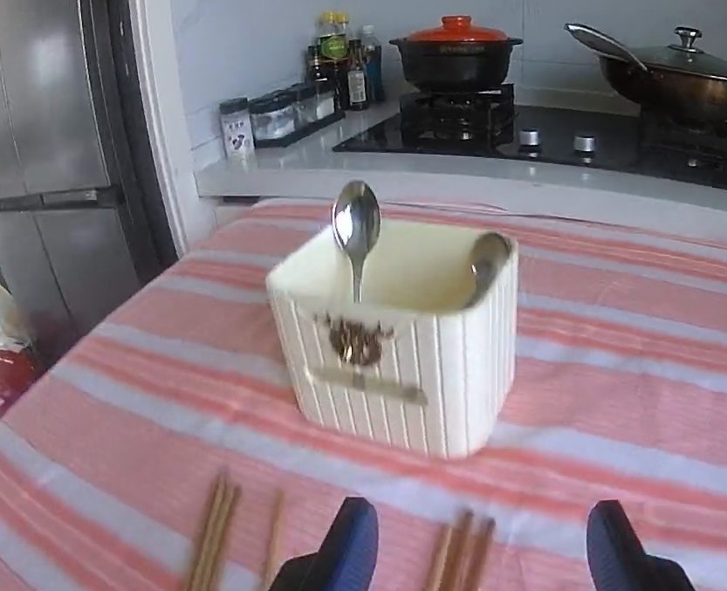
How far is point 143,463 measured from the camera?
411 mm

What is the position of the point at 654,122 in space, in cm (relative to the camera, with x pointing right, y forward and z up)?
(47.0, 77.5, 30.9)

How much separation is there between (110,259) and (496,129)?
854 millimetres

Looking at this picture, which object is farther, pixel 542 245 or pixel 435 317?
pixel 542 245

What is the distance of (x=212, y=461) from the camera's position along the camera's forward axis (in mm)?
403

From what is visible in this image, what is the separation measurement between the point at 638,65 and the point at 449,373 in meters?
0.63

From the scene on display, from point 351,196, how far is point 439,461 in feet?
0.73

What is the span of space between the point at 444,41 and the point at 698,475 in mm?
807

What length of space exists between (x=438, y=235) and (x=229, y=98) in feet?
2.45

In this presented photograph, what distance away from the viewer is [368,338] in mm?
342

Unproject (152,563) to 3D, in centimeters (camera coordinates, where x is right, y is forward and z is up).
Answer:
(-15.8, 32.4, -17.8)

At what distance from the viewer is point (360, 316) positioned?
1.108ft

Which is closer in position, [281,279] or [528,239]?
[281,279]

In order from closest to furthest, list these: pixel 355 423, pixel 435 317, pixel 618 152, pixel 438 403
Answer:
pixel 435 317
pixel 438 403
pixel 355 423
pixel 618 152

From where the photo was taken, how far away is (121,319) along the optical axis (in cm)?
62.0

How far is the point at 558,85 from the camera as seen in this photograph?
1.12 m

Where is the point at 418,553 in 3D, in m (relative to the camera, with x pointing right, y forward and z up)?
(0.030, 0.306, -0.159)

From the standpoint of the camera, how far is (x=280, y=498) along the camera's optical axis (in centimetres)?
36.0

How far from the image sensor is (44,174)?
43.45 inches

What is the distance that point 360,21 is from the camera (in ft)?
4.09

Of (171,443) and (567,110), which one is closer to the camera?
(171,443)

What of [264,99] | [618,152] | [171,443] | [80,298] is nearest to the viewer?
[171,443]

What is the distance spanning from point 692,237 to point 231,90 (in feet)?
2.84
